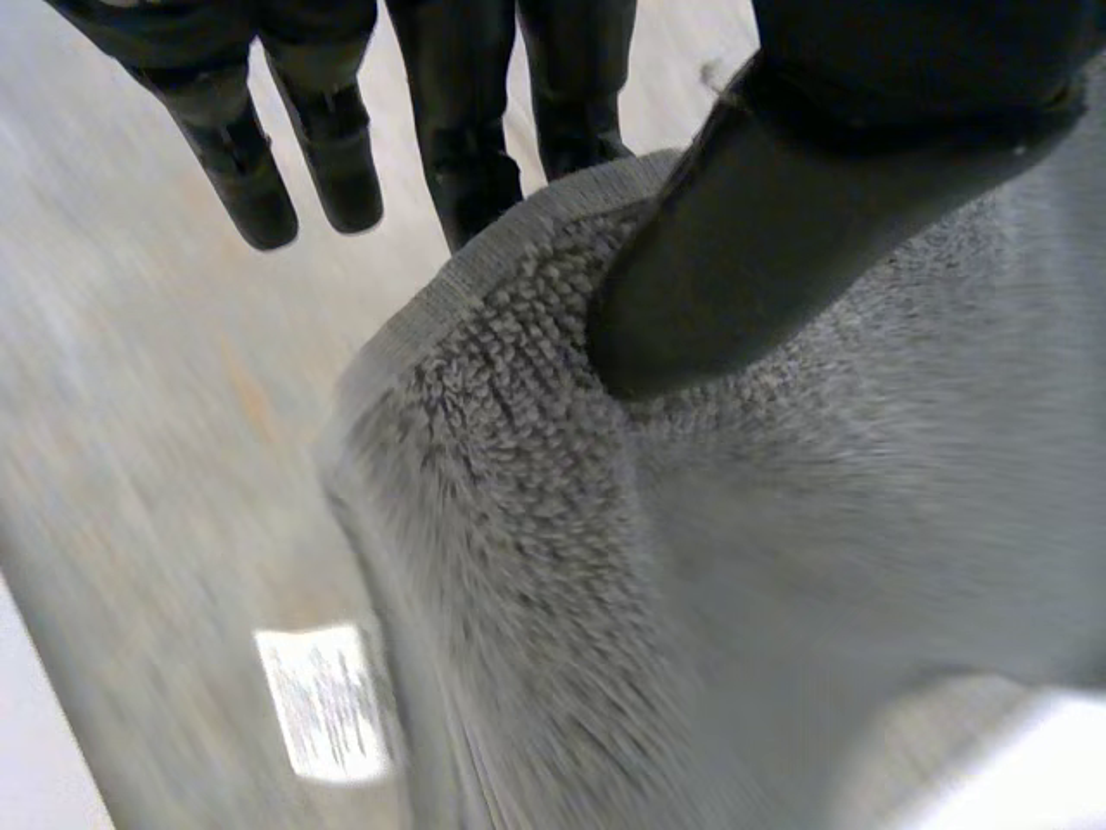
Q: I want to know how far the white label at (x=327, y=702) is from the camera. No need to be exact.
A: ~531 mm.
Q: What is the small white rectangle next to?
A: It is next to the left edge of the grey towel.
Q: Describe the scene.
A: A black robotic hand reaches down from the top of the view, with its thumb against a grey towel. The towel lies over a pale, mottled surface, and a small white rectangle with dark marks is visible at the lower left. Parts of the picture are blurred.
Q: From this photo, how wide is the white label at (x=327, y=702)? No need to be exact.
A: ~78 mm.
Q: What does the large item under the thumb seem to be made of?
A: It seems to be made of soft, looped terry fabric.
